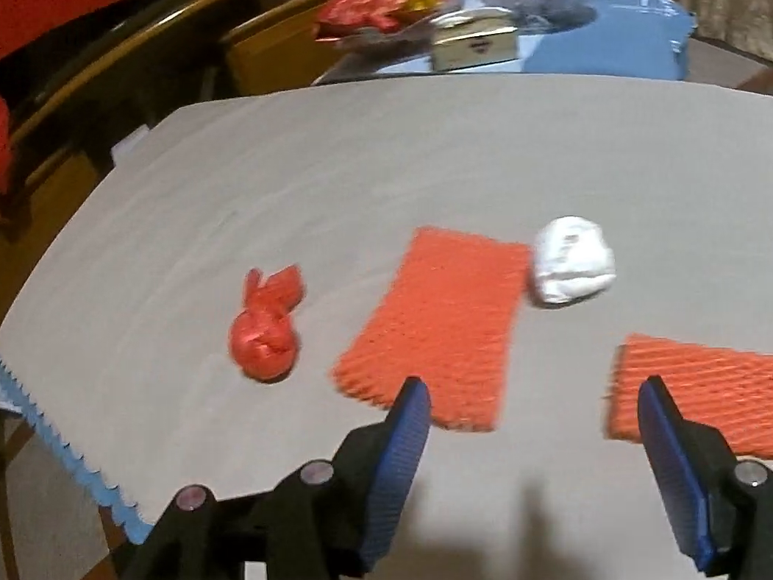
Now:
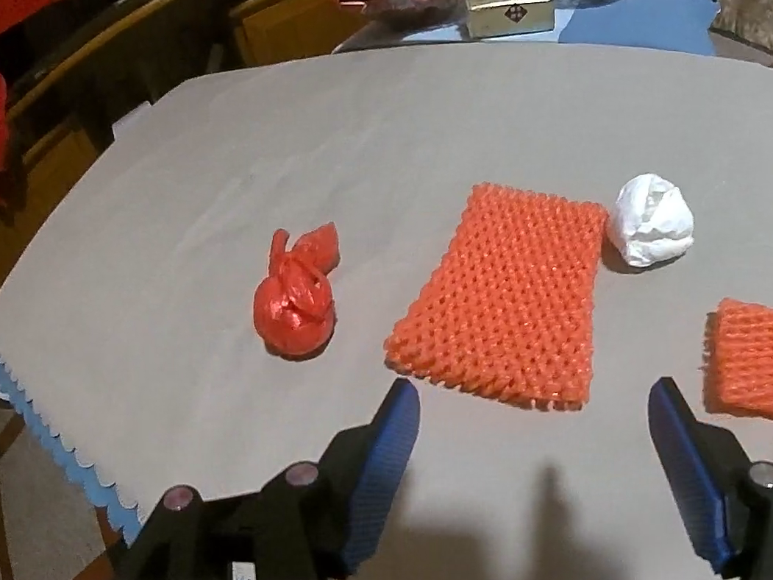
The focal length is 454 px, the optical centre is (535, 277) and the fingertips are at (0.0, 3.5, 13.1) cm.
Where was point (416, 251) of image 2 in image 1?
[365, 289]
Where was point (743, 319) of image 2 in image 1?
[649, 353]
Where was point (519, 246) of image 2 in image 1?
[450, 285]
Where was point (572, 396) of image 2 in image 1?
[483, 420]
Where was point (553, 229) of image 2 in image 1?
[481, 269]
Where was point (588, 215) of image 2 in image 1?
[514, 255]
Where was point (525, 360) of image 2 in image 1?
[446, 388]
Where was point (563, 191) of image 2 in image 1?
[496, 230]
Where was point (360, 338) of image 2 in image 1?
[315, 366]
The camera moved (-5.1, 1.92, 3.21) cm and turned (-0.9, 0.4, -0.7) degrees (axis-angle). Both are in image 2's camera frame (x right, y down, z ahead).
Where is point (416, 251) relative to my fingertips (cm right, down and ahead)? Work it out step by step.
Same point in image 1: (365, 289)
Lens distortion: too large to triangulate
Depth ≈ 29.9 cm
Right of the camera ≈ -8.1 cm
Down from the camera ≈ -1.8 cm
Offset = (right, down, depth) − fingertips = (-8.1, -1.8, 29.9) − (0.0, 3.5, 13.1) = (-8.1, -5.3, 16.8) cm
Between the fingers? no
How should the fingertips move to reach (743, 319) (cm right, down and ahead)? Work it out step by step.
Same point in image 1: (649, 353)
Lens distortion: too large to triangulate
Depth ≈ 23.8 cm
Right of the camera ≈ 11.8 cm
Down from the camera ≈ 2.4 cm
Offset = (right, down, depth) − fingertips = (11.8, 2.4, 23.8) − (0.0, 3.5, 13.1) = (11.8, -1.1, 10.7) cm
Between the fingers? no
